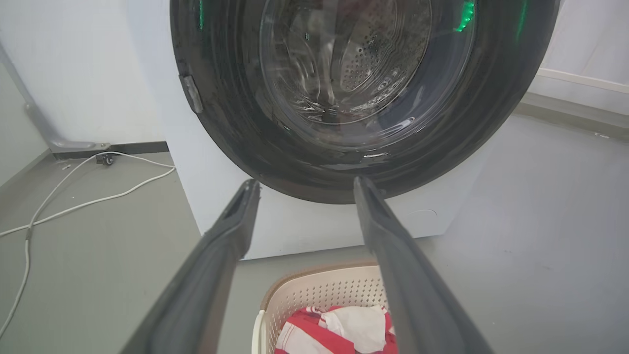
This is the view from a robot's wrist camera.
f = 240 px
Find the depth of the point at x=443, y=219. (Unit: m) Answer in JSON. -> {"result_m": 0.612}
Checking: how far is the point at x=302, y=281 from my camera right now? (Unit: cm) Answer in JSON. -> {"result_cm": 42.5}
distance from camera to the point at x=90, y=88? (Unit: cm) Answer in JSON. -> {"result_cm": 85.3}
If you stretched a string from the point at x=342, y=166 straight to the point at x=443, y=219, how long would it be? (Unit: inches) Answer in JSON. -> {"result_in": 14.3}
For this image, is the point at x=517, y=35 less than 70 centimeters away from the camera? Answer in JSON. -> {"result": true}
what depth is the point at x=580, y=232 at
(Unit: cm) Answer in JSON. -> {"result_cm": 67.0}
